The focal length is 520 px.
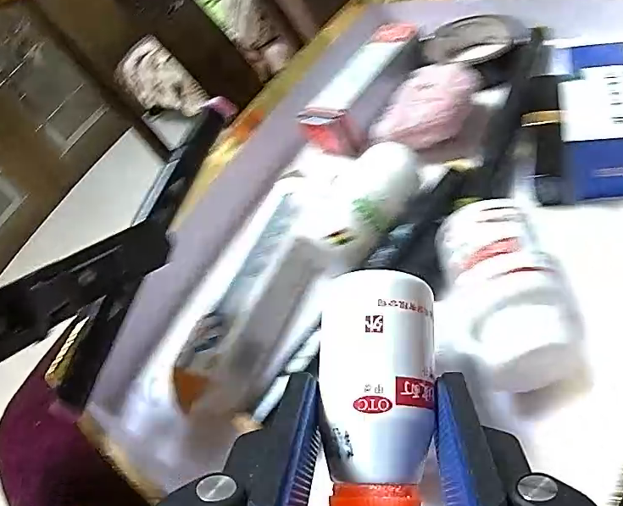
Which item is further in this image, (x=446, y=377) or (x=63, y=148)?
(x=63, y=148)

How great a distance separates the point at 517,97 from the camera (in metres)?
0.23

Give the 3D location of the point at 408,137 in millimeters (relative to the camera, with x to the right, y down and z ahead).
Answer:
(45, -54, 239)

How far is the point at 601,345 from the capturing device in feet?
0.50

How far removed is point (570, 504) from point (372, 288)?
0.210 feet

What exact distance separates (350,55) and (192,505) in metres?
0.30

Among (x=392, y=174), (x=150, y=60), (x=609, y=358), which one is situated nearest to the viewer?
(x=609, y=358)

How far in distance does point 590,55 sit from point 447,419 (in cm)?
17.8

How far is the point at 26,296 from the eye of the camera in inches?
5.27

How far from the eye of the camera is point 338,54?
1.044 ft

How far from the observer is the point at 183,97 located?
2.13m

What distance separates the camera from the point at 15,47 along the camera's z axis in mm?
2376

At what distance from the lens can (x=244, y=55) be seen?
911mm

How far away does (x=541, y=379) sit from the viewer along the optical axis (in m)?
0.15

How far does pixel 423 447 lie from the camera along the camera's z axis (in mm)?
106

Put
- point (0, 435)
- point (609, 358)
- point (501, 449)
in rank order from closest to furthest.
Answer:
point (501, 449) → point (609, 358) → point (0, 435)

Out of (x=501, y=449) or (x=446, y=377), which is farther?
(x=446, y=377)

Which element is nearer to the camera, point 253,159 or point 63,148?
point 253,159

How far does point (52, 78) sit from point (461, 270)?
3.01m

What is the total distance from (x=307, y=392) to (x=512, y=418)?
3.18 inches

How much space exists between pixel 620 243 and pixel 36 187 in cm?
302.9

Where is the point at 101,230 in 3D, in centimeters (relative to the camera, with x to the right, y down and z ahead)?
(-93.7, -9.8, 219.2)

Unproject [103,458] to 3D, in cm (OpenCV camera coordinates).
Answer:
(-10.7, 10.2, 23.5)
